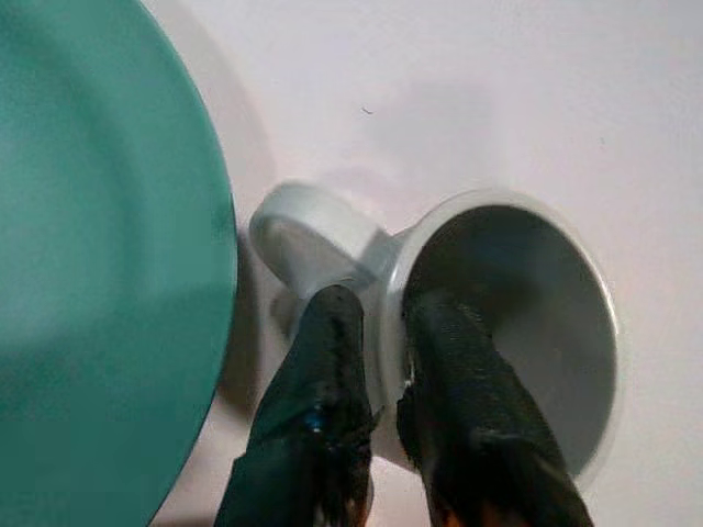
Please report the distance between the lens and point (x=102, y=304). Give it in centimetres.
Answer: around 13 cm
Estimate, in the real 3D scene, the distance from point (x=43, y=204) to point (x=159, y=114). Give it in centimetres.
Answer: around 4 cm
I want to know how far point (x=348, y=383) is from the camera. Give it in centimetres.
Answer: around 7 cm
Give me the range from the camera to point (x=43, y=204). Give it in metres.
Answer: around 0.13 m
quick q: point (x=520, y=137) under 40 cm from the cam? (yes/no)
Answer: yes
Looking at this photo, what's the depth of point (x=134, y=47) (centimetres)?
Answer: around 13 cm
